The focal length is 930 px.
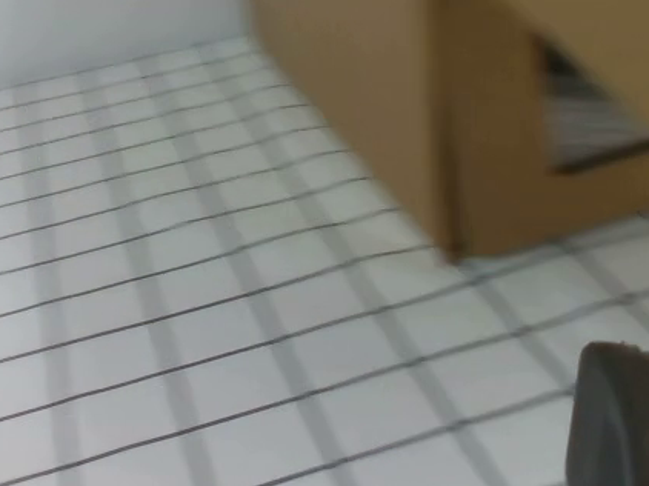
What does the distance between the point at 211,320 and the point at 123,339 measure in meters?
0.037

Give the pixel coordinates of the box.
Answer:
(499, 66)

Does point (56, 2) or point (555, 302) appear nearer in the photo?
point (555, 302)

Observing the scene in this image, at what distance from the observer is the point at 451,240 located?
41.1cm

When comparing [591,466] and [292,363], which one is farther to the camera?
[292,363]

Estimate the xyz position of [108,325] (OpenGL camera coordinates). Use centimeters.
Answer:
(-9.2, -3.5, -39.5)

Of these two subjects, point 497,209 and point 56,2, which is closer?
point 497,209

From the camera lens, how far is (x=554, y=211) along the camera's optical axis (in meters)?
0.419

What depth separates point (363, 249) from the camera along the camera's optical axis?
1.402ft

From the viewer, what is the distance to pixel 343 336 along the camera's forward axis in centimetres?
37.4

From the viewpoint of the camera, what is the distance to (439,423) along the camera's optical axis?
0.329m

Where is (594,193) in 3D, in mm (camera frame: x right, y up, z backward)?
(120, 23, -423)

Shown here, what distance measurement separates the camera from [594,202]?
0.425 meters

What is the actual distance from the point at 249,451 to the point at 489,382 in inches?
3.56

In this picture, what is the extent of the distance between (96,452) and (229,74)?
1.147 feet

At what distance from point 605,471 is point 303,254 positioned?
12.97 inches

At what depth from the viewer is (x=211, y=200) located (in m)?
0.480

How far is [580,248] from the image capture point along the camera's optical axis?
0.419 m
